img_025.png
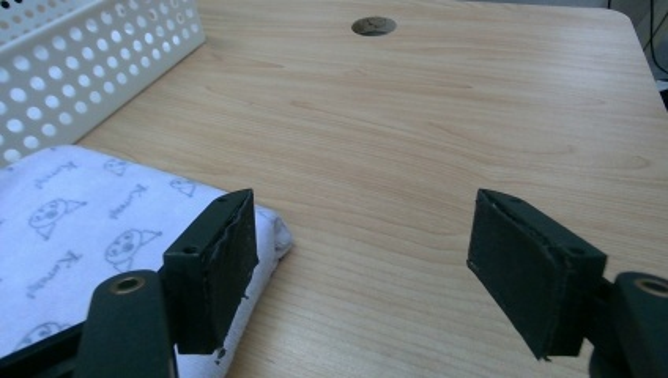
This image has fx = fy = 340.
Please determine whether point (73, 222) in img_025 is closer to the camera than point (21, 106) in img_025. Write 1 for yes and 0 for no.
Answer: 1
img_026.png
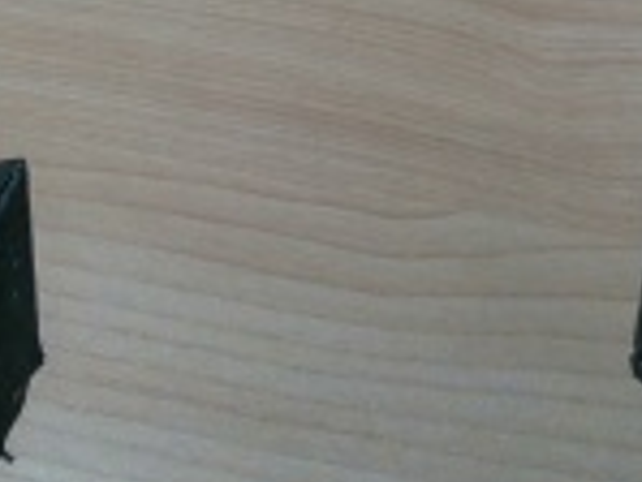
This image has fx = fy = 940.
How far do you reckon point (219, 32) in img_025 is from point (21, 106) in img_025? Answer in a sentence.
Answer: The estimated distance from point (21, 106) in img_025 to point (219, 32) in img_025 is 8.8 inches.
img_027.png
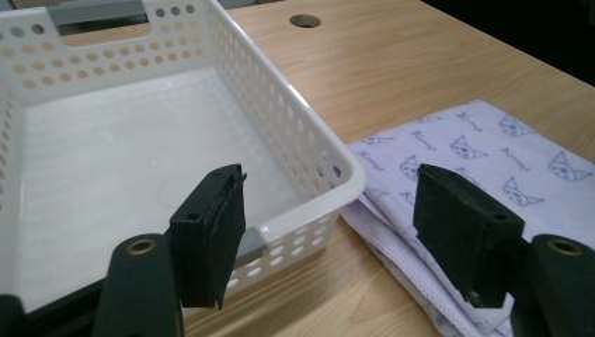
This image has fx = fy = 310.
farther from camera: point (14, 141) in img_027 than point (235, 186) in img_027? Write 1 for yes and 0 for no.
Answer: 1
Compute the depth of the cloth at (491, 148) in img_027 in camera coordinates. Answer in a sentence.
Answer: From where the picture was taken, the cloth at (491, 148) in img_027 is about 10.4 inches away.
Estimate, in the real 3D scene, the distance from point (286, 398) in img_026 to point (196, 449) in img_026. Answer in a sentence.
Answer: A string stretched from point (286, 398) in img_026 to point (196, 449) in img_026 would measure 0.7 inches.
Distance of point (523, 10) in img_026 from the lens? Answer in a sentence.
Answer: The estimated depth of point (523, 10) in img_026 from the camera is 8.9 inches.
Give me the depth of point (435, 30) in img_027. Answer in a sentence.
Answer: Measured from the camera, point (435, 30) in img_027 is 18.8 inches away.
